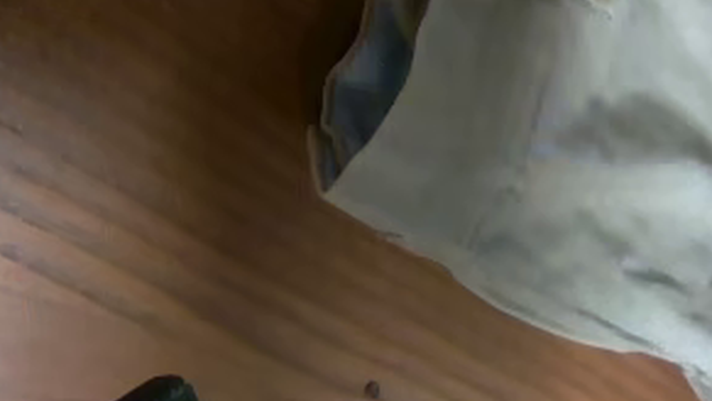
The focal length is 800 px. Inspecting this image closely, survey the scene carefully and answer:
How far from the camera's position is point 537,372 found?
0.862 feet

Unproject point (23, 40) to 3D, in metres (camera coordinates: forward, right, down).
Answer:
(0.156, -0.060, -0.030)

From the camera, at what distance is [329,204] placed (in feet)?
0.657

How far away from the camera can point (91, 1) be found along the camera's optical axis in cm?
15.8

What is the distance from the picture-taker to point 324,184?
0.627ft

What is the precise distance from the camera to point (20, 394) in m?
0.183

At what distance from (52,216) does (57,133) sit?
17 mm

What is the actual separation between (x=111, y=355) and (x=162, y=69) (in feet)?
0.213

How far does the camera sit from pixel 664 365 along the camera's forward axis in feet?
0.983

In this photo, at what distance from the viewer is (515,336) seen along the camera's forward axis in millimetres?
251

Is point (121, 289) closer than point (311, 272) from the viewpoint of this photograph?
Yes

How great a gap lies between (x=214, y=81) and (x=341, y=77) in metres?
0.027

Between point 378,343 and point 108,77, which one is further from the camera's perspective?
point 378,343

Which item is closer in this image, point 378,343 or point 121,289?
point 121,289

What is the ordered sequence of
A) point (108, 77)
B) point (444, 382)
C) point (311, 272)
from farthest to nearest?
point (444, 382)
point (311, 272)
point (108, 77)

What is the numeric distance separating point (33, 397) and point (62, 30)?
0.258ft

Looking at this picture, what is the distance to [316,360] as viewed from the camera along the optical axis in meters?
0.216

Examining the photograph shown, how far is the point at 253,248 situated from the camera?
19.5cm

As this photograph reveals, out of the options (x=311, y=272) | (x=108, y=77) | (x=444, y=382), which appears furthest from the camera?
(x=444, y=382)

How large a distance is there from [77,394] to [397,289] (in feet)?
0.262

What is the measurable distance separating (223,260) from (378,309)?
4.8 cm

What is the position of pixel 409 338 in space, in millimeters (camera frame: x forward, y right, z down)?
(229, 16, 39)

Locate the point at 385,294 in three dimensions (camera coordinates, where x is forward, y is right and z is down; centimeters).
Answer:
(22.0, 0.9, 2.5)
